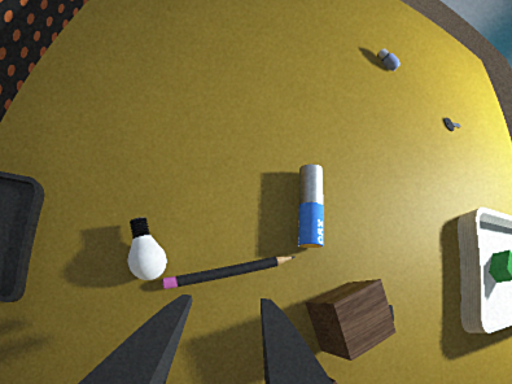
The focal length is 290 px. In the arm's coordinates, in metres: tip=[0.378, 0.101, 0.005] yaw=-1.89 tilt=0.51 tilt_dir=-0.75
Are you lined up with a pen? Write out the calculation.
Pen: at (223, 271)
Going straight down, the gripper lands at: (213, 297)
Error right in the picture ≈ 0.006 m
Error up in the picture ≈ 0.021 m
Picture right, in the arm's axes = (cos(yaw), sin(yaw)) = (cos(-1.89), sin(-1.89)) = (-0.314, -0.949)
Picture up, in the arm's axes = (-sin(yaw), cos(yaw)) = (0.949, -0.314)
Move = error right · picture right + error up · picture up = 0.006 · (-0.314, -0.949) + 0.021 · (0.949, -0.314) = (0.018, -0.012) m
Goal = tip + move = (0.378, 0.101) + (0.018, -0.012) = (0.396, 0.089) m
Length of the move = √(0.018² + (-0.012)²) = 0.022 m
Lined up (within 0.02 m)? 0.022 ≥ 0.02, so no
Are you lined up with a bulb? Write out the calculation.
Bulb: at (144, 252)
Going straight down, the gripper lands at: (213, 297)
Error right in the picture ≈ -0.052 m
Error up in the picture ≈ 0.028 m
Picture right, in the arm's axes = (cos(yaw), sin(yaw)) = (cos(-1.89), sin(-1.89)) = (-0.314, -0.949)
Picture up, in the arm's axes = (-sin(yaw), cos(yaw)) = (0.949, -0.314)
Move = error right · picture right + error up · picture up = -0.052 · (-0.314, -0.949) + 0.028 · (0.949, -0.314) = (0.043, 0.041) m
Goal = tip + move = (0.378, 0.101) + (0.043, 0.041) = (0.421, 0.142) m
Length of the move = √(0.043² + 0.041²) = 0.059 m
Lined up (within 0.02 m)? 0.059 ≥ 0.02, so no
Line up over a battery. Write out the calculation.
Battery: at (310, 206)
Going straight down, the gripper lands at: (213, 297)
Error right in the picture ≈ 0.073 m
Error up in the picture ≈ 0.076 m
Picture right, in the arm's axes = (cos(yaw), sin(yaw)) = (cos(-1.89), sin(-1.89)) = (-0.314, -0.949)
Picture up, in the arm's axes = (-sin(yaw), cos(yaw)) = (0.949, -0.314)
Move = error right · picture right + error up · picture up = 0.073 · (-0.314, -0.949) + 0.076 · (0.949, -0.314) = (0.049, -0.093) m
Goal = tip + move = (0.378, 0.101) + (0.049, -0.093) = (0.427, 0.008) m
Length of the move = √(0.049² + (-0.093)²) = 0.105 m
Lined up before the move (within 0.02 m)? 0.105 ≥ 0.02, so no
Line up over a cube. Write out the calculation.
Cube: at (351, 318)
Going straight down, the gripper lands at: (213, 297)
Error right in the picture ≈ 0.093 m
Error up in the picture ≈ -0.014 m
Picture right, in the arm's axes = (cos(yaw), sin(yaw)) = (cos(-1.89), sin(-1.89)) = (-0.314, -0.949)
Picture up, in the arm's axes = (-sin(yaw), cos(yaw)) = (0.949, -0.314)
Move = error right · picture right + error up · picture up = 0.093 · (-0.314, -0.949) + (-0.014) · (0.949, -0.314) = (-0.042, -0.084) m
Goal = tip + move = (0.378, 0.101) + (-0.042, -0.084) = (0.336, 0.017) m
Length of the move = √((-0.042)² + (-0.084)²) = 0.094 m
Lined up before the move (within 0.02 m)? 0.094 ≥ 0.02, so no
